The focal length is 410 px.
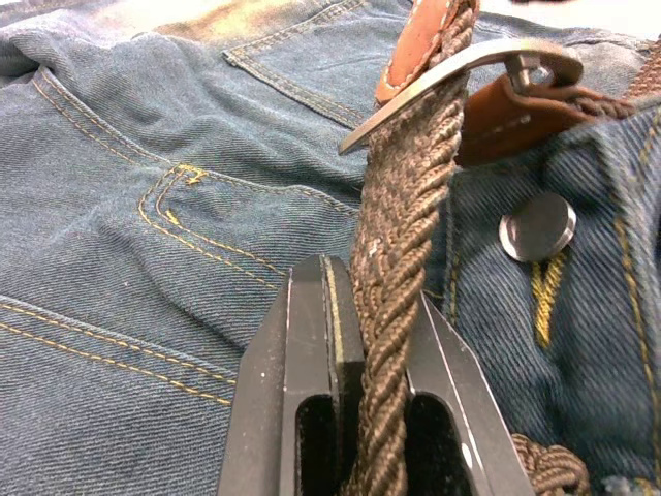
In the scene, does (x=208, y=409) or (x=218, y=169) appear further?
(x=218, y=169)

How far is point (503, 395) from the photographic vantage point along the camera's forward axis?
0.267ft

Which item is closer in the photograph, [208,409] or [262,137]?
[208,409]

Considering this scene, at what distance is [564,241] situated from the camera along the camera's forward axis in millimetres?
81

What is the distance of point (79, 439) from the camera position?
0.325ft

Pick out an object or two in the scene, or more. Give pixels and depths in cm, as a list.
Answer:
- buckle (475, 58): 6.7 cm
- round metal button (537, 225): 8.6 cm
- braided belt (397, 259): 6.3 cm

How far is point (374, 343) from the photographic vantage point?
0.061 meters

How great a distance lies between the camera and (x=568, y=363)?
7.8 centimetres

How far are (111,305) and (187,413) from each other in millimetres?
46

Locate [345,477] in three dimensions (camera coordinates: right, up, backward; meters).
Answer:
(0.003, -0.036, -0.063)

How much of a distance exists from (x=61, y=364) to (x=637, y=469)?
0.447ft

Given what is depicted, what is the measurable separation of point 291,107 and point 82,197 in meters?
0.104

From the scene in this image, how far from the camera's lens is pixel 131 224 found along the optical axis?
14.3 centimetres

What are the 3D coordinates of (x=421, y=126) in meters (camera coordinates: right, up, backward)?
(0.016, 0.021, -0.070)

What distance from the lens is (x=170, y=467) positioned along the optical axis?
0.094m

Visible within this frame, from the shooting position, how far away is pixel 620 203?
0.078 meters

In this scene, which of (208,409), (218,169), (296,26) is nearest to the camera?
(208,409)

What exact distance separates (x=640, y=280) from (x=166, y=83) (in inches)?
8.56
